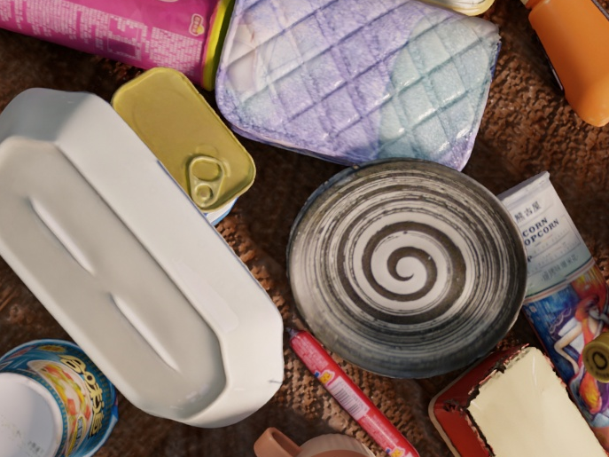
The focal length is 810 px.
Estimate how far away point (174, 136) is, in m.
0.543
